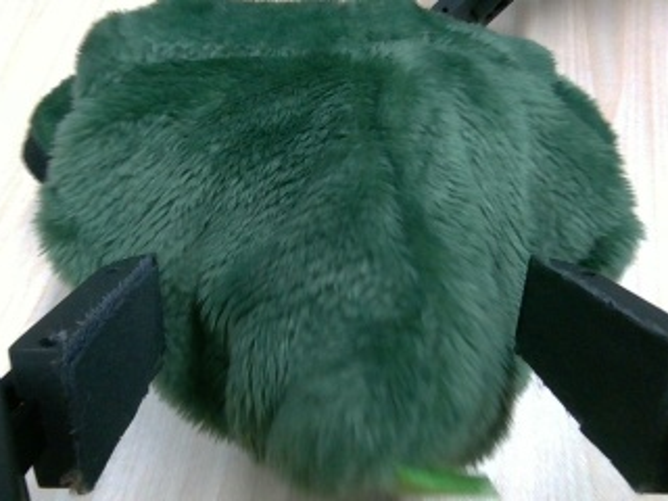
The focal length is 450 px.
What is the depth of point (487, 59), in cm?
11.6
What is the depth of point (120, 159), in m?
0.104
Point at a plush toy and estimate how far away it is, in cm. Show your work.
Location: (341, 151)
Opposite edges: (82, 47), (513, 330)
Span in the image = sqrt((513 - 82)**2 + (330 - 47)**2) = 516 px
True span ~ 10.9 cm
Depth = focal length * true span / span in the image = 450 * 10.9 / 516 = 9.5 cm
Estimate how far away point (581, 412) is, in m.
0.078
